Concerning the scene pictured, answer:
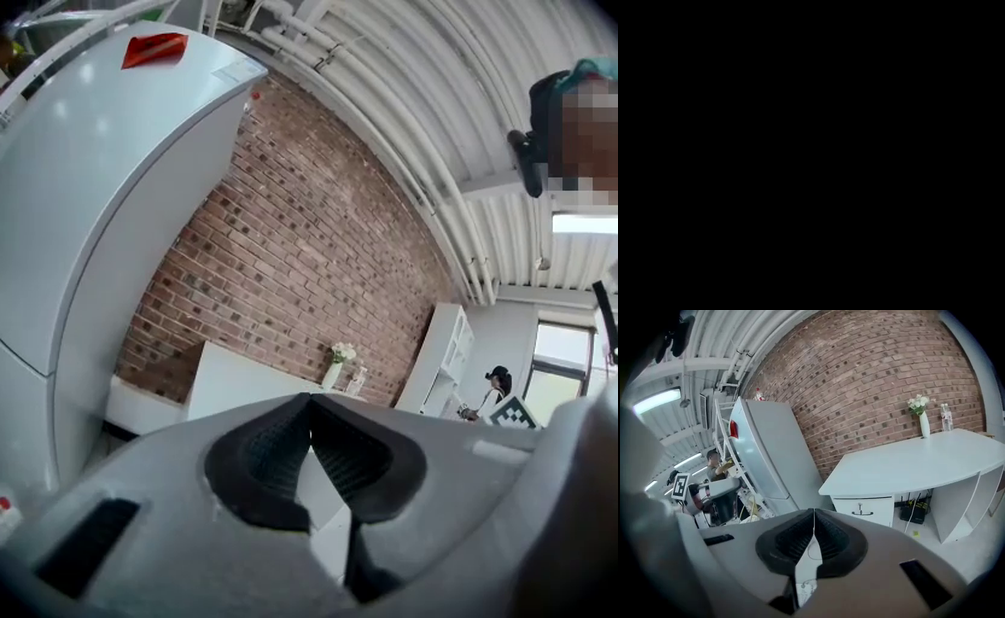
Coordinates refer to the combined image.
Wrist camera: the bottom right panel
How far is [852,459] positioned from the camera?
715mm

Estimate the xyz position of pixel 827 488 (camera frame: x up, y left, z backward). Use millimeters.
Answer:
(-125, -73, -471)

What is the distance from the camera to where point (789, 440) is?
80.9 cm

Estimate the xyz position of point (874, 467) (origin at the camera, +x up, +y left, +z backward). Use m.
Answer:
(-0.014, -0.343, -0.459)

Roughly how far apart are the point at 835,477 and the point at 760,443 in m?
0.545

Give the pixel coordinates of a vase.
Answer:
(923,421)

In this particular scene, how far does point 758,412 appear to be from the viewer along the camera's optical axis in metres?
0.572

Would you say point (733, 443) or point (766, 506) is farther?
point (766, 506)

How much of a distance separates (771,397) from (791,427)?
69.9 cm

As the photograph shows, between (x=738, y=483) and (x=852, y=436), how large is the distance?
88.5 centimetres

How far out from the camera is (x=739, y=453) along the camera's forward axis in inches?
30.04

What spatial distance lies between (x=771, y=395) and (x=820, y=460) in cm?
112.1

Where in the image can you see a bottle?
(946,417)

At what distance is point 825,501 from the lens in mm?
1099

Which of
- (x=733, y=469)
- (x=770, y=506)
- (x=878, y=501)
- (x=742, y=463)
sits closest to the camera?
(x=878, y=501)

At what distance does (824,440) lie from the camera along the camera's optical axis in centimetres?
95.7

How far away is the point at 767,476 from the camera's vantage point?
62.9cm

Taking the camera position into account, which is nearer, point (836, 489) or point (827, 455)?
point (836, 489)

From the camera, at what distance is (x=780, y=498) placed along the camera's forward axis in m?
0.687

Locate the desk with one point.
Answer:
(909,462)
